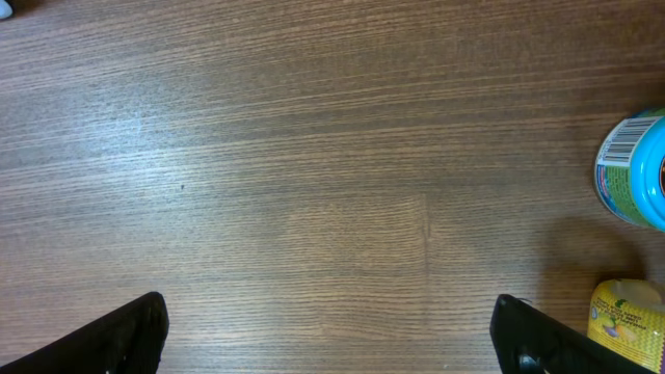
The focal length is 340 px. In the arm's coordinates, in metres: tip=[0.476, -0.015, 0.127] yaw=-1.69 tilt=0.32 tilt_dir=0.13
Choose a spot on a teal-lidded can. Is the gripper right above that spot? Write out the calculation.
Teal-lidded can: pixel (631, 154)
Where the gripper would land: (346, 214)
Gap right in the picture ≈ 0.153 m
Gap up in the picture ≈ 0.043 m
Picture right, in the arm's axes = (cos(yaw), sin(yaw)) = (cos(-1.69), sin(-1.69)) = (-0.119, -0.993)
Picture up, in the arm's axes = (-sin(yaw), cos(yaw)) = (0.993, -0.119)
Move = gap right * picture right + gap up * picture up = 0.153 * (-0.119, -0.993) + 0.043 * (0.993, -0.119) = (0.024, -0.157) m
New position = tip + move = (0.476, -0.015) + (0.024, -0.157) = (0.500, -0.172) m
Distance to move = sqrt(0.024^2 + (-0.157)^2) = 0.159 m
Lined up (within 0.02 m)? 0.159 >= 0.02, so no
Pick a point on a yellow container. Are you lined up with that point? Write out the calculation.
Yellow container: pixel (627, 316)
Where the gripper would land: (346, 214)
Gap right in the picture ≈ 0.151 m
Gap up in the picture ≈ -0.043 m
Picture right, in the arm's axes = (cos(yaw), sin(yaw)) = (cos(-1.69), sin(-1.69)) = (-0.119, -0.993)
Picture up, in the arm's axes = (-sin(yaw), cos(yaw)) = (0.993, -0.119)
Move = gap right * picture right + gap up * picture up = 0.151 * (-0.119, -0.993) + (-0.043) * (0.993, -0.119) = (-0.061, -0.145) m
New position = tip + move = (0.476, -0.015) + (-0.061, -0.145) = (0.415, -0.160) m
Distance to move = sqrt((-0.061)^2 + (-0.145)^2) = 0.157 m
Lined up (within 0.02 m)? 0.157 >= 0.02, so no
